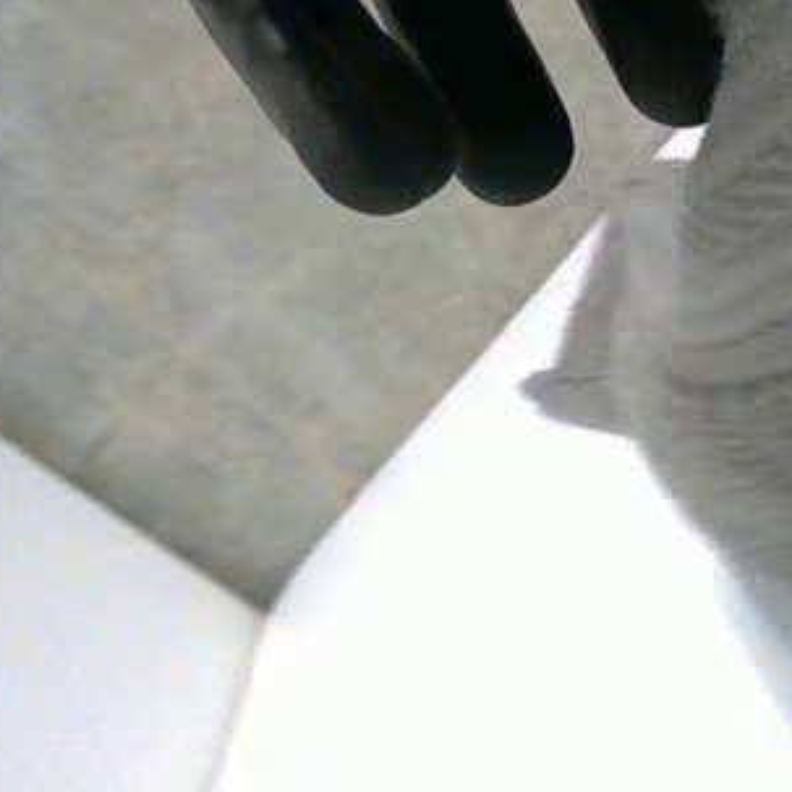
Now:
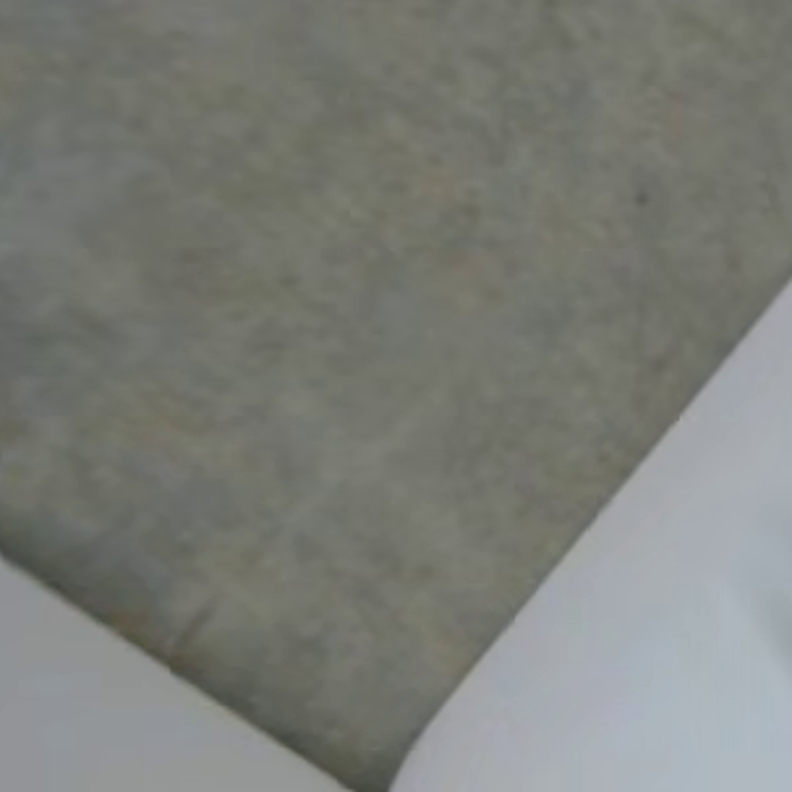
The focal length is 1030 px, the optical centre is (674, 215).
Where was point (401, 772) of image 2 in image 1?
[288, 583]
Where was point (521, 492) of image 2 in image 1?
[406, 334]
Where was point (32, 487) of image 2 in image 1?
out of view
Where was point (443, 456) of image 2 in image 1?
[331, 297]
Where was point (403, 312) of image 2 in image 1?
[294, 160]
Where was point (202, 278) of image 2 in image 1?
[99, 121]
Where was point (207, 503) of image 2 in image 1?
[106, 333]
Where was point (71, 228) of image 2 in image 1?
out of view
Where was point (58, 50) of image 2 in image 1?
out of view
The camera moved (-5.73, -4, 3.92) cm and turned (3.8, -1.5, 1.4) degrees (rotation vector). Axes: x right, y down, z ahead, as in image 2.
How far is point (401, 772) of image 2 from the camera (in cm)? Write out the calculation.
Same point in image 1: (288, 583)
Lens distortion: small
Corrected for the turn = (288, 583) rotated by (-3.8, 1.5, -1.4) degrees = (319, 667)
Shift in y = 667 - 772 = -105 px
Pixels from centre = 667 - 215 = 452 px
Depth = (focal length * move down - pixels from centre * move ahead) / shift = (1030 * (-4) - 452 * 3.92) / (-105) = (-4120 - 1771.84) / (-105) = -5891.84 / (-105) = 56.1 cm
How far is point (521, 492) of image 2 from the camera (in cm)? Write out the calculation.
Same point in image 1: (406, 334)
Lens distortion: small
Corrected for the turn = (406, 334) rotated by (-3.8, 1.5, -1.4) degrees = (436, 409)
Shift in x = 436 - 521 = -85 px
Pixels from centre = 436 - 674 = -238 px
Depth = (focal length * move right - pixels from centre * move ahead) / shift = (1030 * (-5.73) - (-238) * 3.92) / (-85) = (-5901.9 - (-932.96)) / (-85) = -4968.94 / (-85) = 58.5 cm
